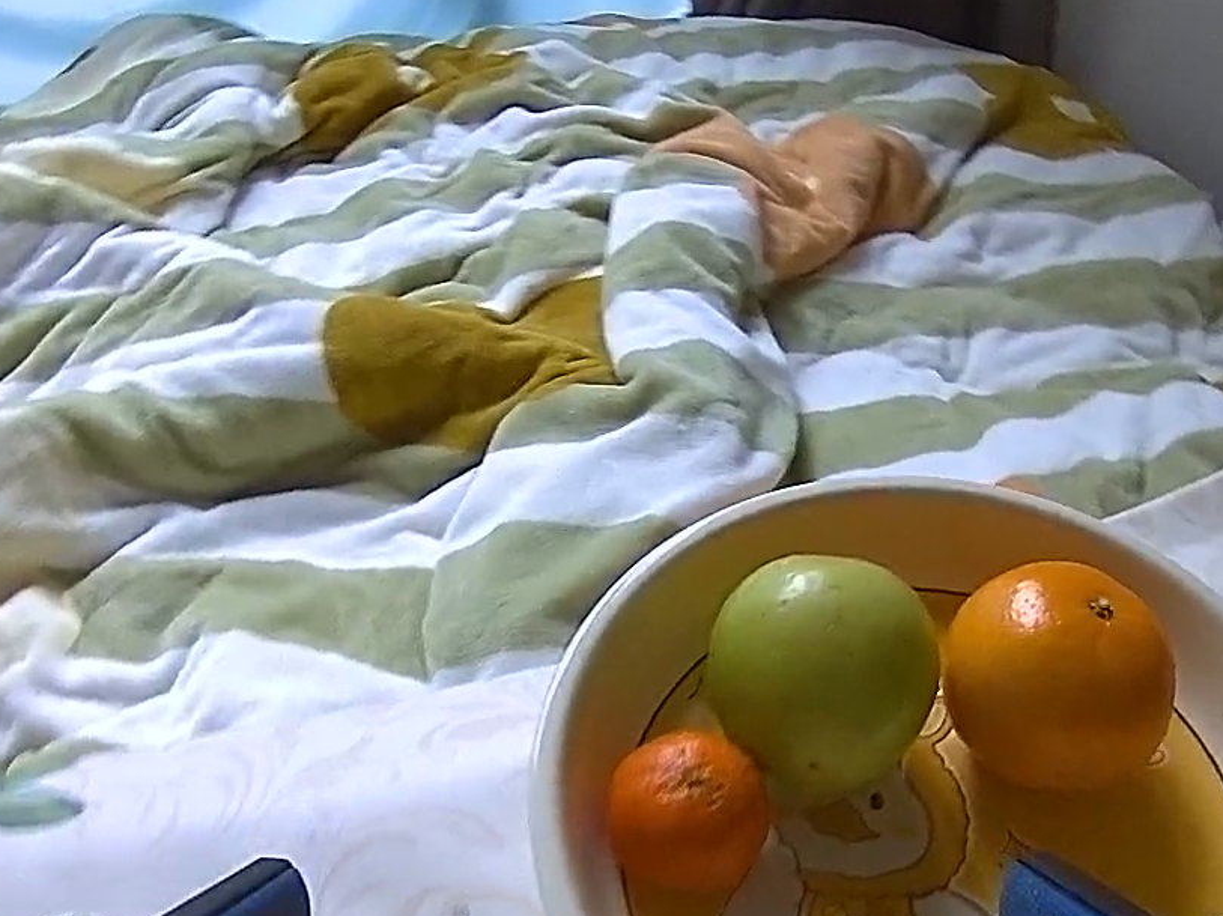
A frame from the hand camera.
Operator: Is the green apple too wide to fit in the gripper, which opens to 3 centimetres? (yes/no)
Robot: yes
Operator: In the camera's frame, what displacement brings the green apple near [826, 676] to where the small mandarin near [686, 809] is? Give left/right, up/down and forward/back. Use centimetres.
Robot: left: 3.0, down: 2.7 and back: 0.9
